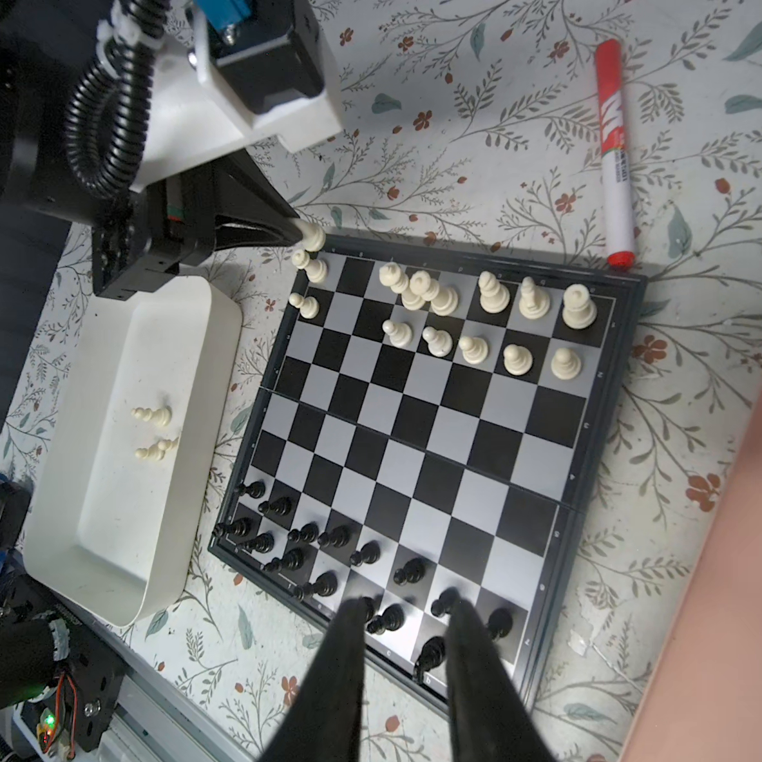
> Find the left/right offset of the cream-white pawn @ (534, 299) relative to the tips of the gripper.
From here, 72 mm right.
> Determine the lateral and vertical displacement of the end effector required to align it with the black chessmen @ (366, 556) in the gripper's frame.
Move 23 mm left and 125 mm down.
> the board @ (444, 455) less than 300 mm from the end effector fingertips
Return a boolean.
true
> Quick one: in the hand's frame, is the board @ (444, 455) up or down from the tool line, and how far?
It's 73 mm down in the gripper's frame.
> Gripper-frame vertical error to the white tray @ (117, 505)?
You'd move 207 mm down.
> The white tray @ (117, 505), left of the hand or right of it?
Left!
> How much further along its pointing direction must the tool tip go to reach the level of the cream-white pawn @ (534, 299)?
Roughly 167 mm.
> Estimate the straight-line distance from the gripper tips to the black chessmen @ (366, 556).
The black chessmen @ (366, 556) is 182 mm away.
